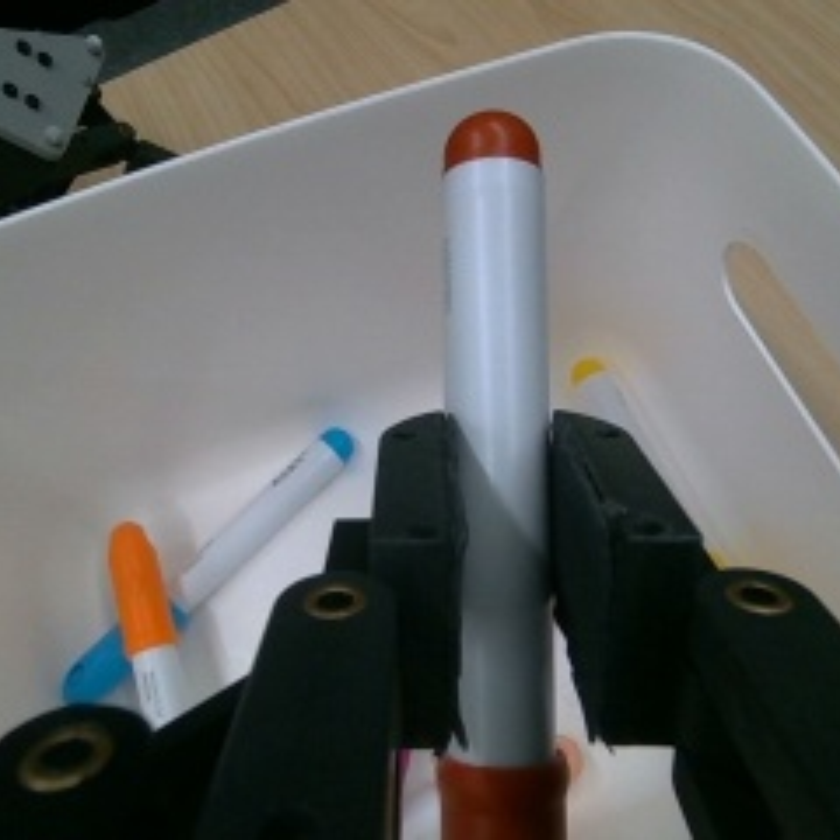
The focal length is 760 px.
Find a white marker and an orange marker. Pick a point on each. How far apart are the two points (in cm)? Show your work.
White marker: at (498, 404), depth ≈ 10.0 cm
Orange marker: at (141, 603), depth ≈ 25.8 cm
Difference in the image plane ≈ 12.5 cm
Depth difference = 25.8 − 10.0 = 15.8 cm
Distance = √(difference in the image plane² + depth difference²) = √(12.5² + 15.8²) = 20.1 cm
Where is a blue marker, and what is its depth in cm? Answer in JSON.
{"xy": [103, 670], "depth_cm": 26.2}
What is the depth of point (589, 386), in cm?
30.2
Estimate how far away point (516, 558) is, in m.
0.10
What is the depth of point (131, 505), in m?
0.29
